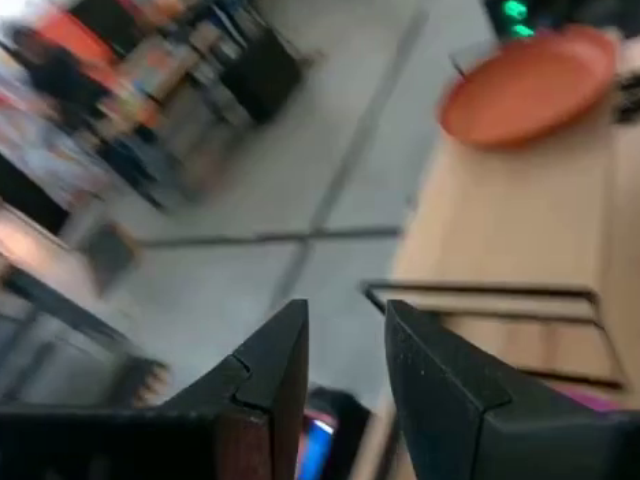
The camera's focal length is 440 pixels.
[request] How much farther into the scene does pixel 152,43 lie than pixel 343,104?
A) 0.51 metres
B) 0.91 metres
[reply] A
[request] From the camera, how far is pixel 36,26?
A) 5.81 metres
B) 2.09 metres
C) 3.49 metres
D) 1.26 metres
[reply] C
[request] Estimate depth: pixel 614,311.
A) 0.47 metres
B) 0.32 metres
[reply] A
[request] Answer this for the image: pixel 196,74 closer to the camera than pixel 163,286?
A) No
B) Yes
[reply] A
[request] I want to know how far pixel 635,155 is from the camera.
A) 0.99 metres
B) 0.21 metres
C) 0.35 metres
D) 0.59 metres
[reply] D
